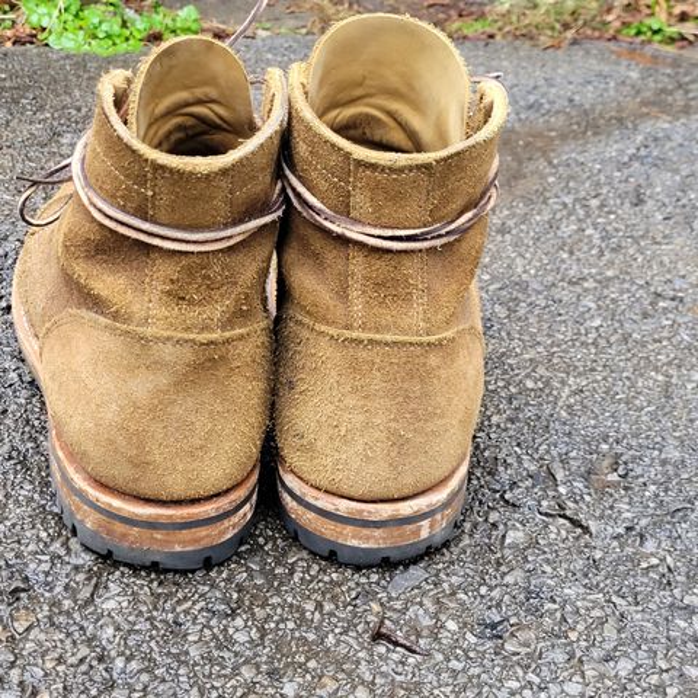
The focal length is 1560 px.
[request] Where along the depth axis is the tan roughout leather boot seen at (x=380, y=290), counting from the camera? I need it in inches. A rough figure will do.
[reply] About 23 in.
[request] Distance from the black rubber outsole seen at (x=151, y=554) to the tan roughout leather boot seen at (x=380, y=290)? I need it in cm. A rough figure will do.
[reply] About 13 cm.
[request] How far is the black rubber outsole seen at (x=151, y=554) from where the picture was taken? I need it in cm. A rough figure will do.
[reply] About 59 cm.
